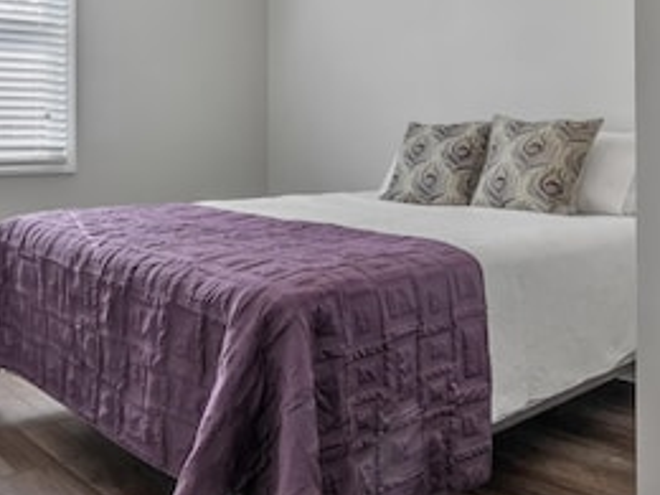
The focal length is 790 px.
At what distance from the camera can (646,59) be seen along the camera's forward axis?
69.5 inches

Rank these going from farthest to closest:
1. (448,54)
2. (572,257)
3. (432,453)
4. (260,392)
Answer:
(448,54) > (572,257) > (432,453) > (260,392)

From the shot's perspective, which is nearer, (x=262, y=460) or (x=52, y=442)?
(x=262, y=460)

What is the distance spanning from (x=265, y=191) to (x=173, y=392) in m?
3.03

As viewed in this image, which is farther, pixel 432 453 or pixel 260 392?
pixel 432 453

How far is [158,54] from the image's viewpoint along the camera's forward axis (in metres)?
4.19

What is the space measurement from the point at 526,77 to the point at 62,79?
2.25m

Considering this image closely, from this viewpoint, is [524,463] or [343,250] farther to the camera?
[524,463]

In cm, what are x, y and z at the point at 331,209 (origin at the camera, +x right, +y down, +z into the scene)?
(0, -15, 305)

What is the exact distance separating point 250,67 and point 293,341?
10.8ft

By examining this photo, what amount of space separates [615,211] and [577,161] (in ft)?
0.74

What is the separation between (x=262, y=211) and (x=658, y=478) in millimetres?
1537

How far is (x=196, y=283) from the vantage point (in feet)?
6.22

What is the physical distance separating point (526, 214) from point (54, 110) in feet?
7.62

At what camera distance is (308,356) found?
1677mm

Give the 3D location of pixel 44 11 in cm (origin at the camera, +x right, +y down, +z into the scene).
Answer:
(-142, -117, 368)

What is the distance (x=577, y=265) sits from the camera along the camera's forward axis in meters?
2.47

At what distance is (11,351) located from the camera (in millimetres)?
2607

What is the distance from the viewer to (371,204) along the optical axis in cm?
328

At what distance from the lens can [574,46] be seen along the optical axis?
3.45m

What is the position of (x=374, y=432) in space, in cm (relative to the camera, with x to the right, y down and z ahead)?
(9, 40, 184)

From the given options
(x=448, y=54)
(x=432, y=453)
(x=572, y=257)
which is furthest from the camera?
(x=448, y=54)

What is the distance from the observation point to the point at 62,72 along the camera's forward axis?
3.80m
